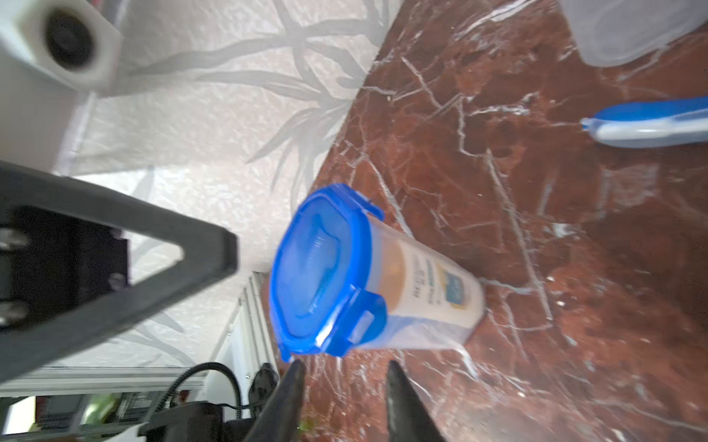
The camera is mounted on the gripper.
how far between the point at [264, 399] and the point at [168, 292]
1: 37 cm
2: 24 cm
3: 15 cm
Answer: 1: 37 cm
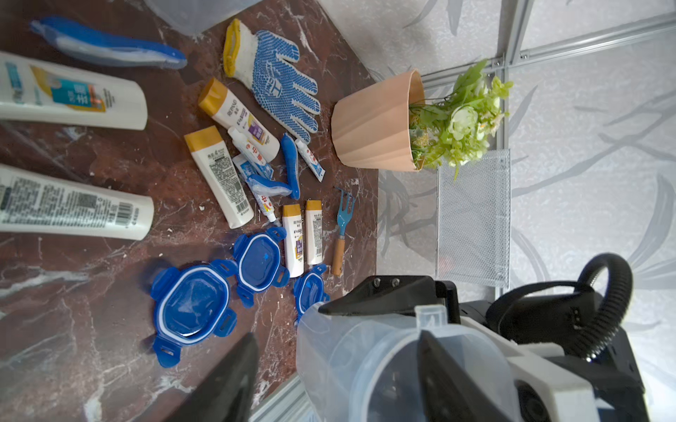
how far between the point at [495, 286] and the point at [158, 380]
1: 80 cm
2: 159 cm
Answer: 1: 80 cm
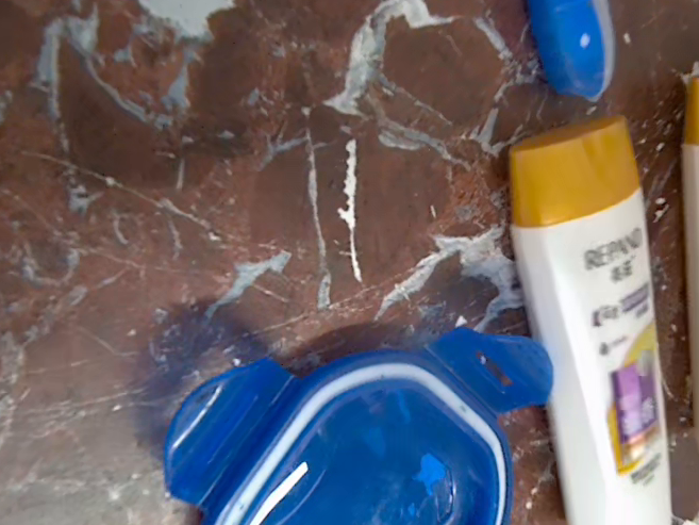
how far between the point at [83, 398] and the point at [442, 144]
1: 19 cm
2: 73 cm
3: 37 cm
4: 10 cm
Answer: 4: 10 cm
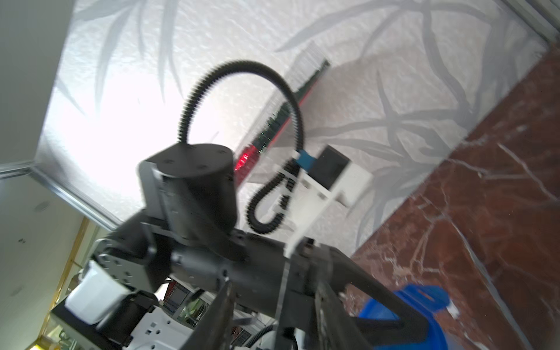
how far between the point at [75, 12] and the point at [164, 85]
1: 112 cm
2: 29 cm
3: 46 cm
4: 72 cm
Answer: 2: 29 cm
